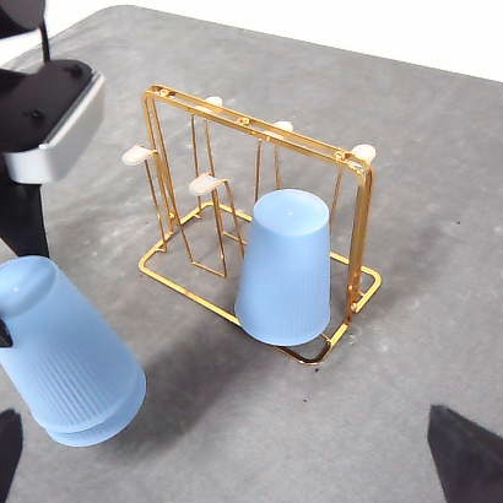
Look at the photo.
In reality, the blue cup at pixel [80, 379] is 6.8 centimeters wide.
